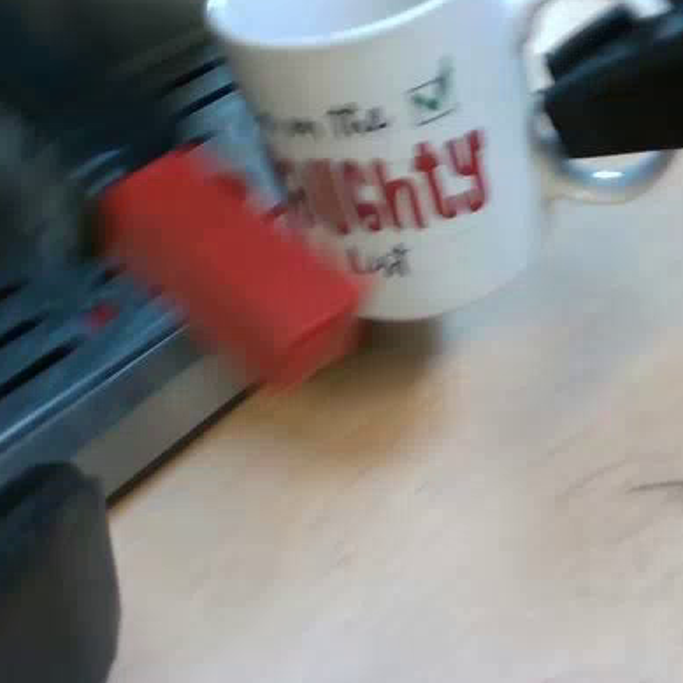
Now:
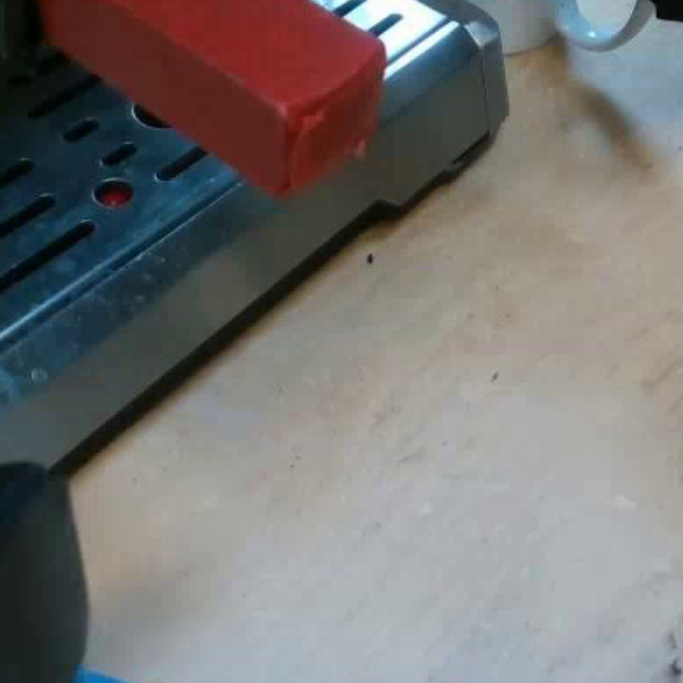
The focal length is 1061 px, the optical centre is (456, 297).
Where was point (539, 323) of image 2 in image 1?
[463, 441]
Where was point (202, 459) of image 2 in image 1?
[155, 554]
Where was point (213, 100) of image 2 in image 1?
[236, 324]
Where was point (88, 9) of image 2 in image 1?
[144, 245]
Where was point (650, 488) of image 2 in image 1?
[551, 597]
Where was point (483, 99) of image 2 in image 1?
hidden
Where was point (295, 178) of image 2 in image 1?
[293, 383]
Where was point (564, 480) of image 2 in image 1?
[476, 586]
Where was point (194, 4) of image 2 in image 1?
[225, 248]
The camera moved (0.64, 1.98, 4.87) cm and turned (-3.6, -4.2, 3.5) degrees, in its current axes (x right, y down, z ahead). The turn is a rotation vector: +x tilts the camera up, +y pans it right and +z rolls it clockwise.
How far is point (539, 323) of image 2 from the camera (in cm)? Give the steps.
Match in image 1: (463, 441)
Lens distortion: small
With the camera's turn undone = (463, 441) rotated by (3.6, 4.2, -3.5) degrees = (547, 371)
Disparity in y = 371 − 323 = 48 px
Pixels from centre = 371 − 297 = 74 px
Depth = (focal length × move down − pixels from centre × move ahead) / disparity = (1061 × 1.98 − 74 × 4.87) / 48 = (2100.78 − 360.38) / 48 = 1740.4 / 48 = 36.3 cm
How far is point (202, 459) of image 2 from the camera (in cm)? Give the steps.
Match in image 1: (155, 554)
Lens distortion: small
With the camera's turn undone = (155, 554) rotated by (3.6, 4.2, -3.5) degrees = (255, 496)
Disparity in x = 255 − 202 = 53 px
Pixels from centre = 255 − 456 = -201 px
Depth = (focal length × move right − pixels from centre × move ahead) / disparity = (1061 × 0.64 − (-201) × 4.87) / 53 = (679.04 − (-978.87)) / 53 = 1657.91 / 53 = 31.3 cm
